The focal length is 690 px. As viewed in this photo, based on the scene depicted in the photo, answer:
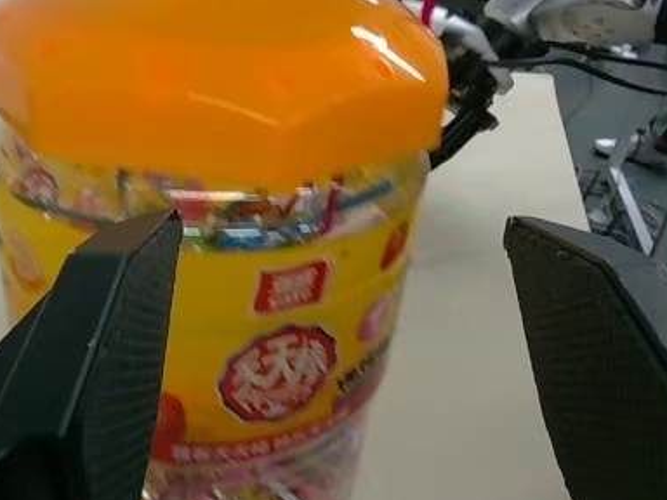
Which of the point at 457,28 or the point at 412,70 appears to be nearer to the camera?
the point at 412,70

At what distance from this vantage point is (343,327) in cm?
20.1

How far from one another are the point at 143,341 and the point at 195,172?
0.265 feet

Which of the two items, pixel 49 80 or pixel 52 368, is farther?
pixel 49 80

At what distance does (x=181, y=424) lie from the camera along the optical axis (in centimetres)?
19.5

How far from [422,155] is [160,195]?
0.273 ft

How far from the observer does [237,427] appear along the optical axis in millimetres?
200

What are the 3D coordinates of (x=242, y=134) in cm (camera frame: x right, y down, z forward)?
(-2.0, -2.6, 15.1)

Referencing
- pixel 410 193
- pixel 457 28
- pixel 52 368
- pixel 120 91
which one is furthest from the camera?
pixel 457 28

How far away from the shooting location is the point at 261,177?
15.8cm

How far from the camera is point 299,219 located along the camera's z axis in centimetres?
17.3

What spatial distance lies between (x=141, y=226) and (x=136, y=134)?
65 millimetres

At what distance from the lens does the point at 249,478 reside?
0.214 meters

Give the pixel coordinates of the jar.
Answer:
[207, 294]

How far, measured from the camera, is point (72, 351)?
0.214ft

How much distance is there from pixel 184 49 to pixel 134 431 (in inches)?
3.90

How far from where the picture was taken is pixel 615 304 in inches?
2.96

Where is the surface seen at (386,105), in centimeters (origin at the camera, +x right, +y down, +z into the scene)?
(1.3, -3.6, 17.0)
